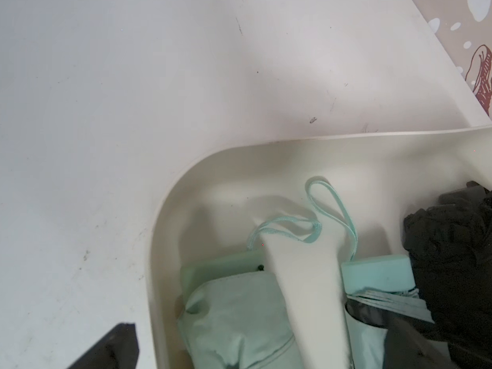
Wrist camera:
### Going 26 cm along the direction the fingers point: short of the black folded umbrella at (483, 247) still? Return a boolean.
false

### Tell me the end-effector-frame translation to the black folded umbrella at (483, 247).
It's 18.1 cm to the right, 5.4 cm down and 10.9 cm forward.

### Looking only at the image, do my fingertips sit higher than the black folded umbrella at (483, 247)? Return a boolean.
False.

